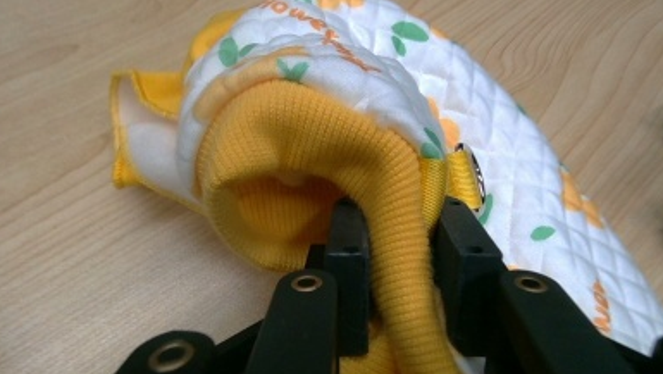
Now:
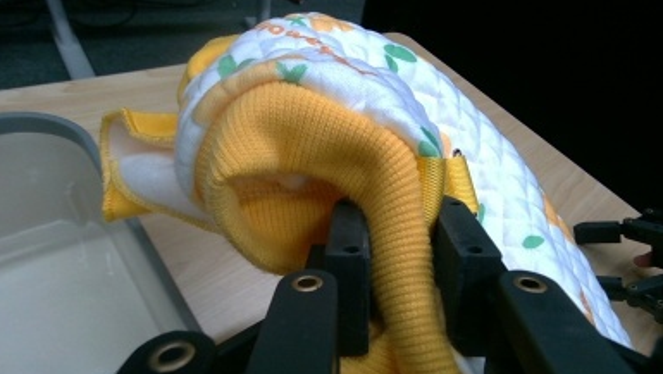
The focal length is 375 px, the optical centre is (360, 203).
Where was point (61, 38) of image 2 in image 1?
out of view
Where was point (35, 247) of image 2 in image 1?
out of view
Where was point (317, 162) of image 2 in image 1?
moved
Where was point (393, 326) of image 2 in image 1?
moved
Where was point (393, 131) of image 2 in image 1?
moved
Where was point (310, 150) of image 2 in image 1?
moved
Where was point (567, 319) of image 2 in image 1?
on the gripper
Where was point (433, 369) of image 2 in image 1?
moved
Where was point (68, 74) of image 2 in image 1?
out of view
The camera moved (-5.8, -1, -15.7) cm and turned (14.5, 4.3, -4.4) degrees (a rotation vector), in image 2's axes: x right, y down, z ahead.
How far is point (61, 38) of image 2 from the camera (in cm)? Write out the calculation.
Same point in image 1: out of view, so can't triangulate
Depth by eye ≈ 120.0 cm
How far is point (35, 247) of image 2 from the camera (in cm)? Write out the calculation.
Same point in image 1: out of view, so can't triangulate
Depth by eye ≈ 23.7 cm
